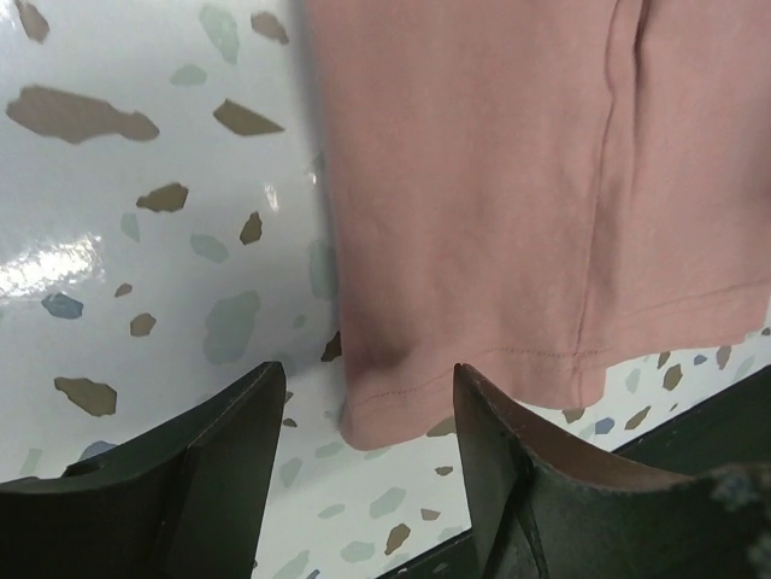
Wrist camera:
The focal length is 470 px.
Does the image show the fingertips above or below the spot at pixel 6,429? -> above
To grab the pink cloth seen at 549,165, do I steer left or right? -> right
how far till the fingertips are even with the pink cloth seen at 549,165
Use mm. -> approximately 62 mm
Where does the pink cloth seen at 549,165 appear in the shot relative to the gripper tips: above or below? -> above
